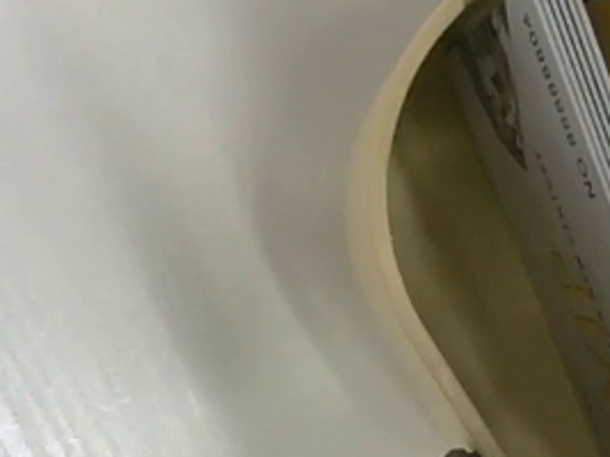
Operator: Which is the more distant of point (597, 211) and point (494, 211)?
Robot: point (494, 211)
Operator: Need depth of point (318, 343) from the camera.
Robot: 6.8 in
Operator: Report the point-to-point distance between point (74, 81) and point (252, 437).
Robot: 2.5 in
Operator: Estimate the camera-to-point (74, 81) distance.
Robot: 6.7 in
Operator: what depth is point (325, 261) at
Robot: 6.8 in
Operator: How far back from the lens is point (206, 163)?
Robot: 6.8 in
